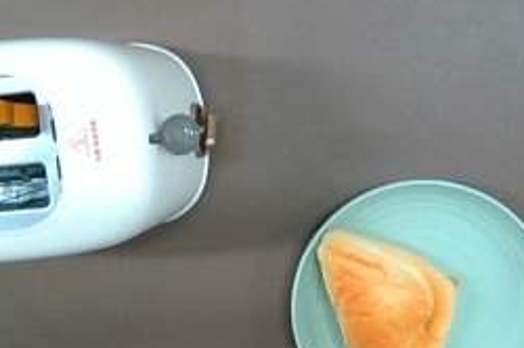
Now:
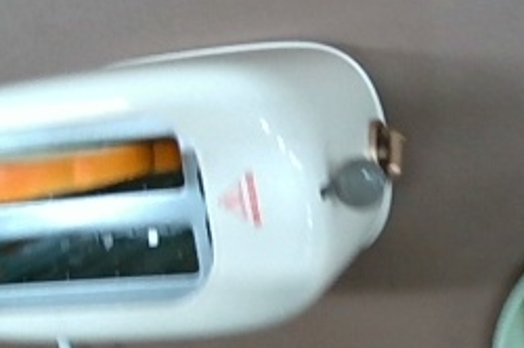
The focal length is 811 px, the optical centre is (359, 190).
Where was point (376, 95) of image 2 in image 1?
[197, 86]
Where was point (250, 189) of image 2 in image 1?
[93, 133]
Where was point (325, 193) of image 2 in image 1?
[153, 142]
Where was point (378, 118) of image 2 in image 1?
[198, 103]
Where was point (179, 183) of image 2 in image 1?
[34, 131]
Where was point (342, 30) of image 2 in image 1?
[171, 36]
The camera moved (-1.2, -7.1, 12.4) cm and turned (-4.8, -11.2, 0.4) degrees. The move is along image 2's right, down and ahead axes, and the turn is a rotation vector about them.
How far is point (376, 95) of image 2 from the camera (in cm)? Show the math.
Match in image 1: (197, 86)
Lens distortion: small
With the camera's turn undone = (197, 86) rotated by (4.8, 11.2, -0.4) degrees = (356, 19)
Disparity in y = 19 - 95 = -76 px
Pixels from centre = 19 - 190 = -171 px
Depth = (focal length * move down - pixels from centre * move ahead) / disparity = (811 * (-7.1) - (-171) * 12.4) / (-76) = (-5758.1 - (-2120.4)) / (-76) = -3637.7 / (-76) = 47.9 cm
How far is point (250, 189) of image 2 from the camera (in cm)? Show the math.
Match in image 1: (93, 133)
Lens distortion: small
With the camera's turn undone = (93, 133) rotated by (4.8, 11.2, -0.4) degrees = (258, 69)
Disparity in y = 69 - 189 = -120 px
Pixels from centre = 69 - 190 = -121 px
Depth = (focal length * move down - pixels from centre * move ahead) / disparity = (811 * (-7.1) - (-121) * 12.4) / (-120) = (-5758.1 - (-1500.4)) / (-120) = -4257.7 / (-120) = 35.5 cm
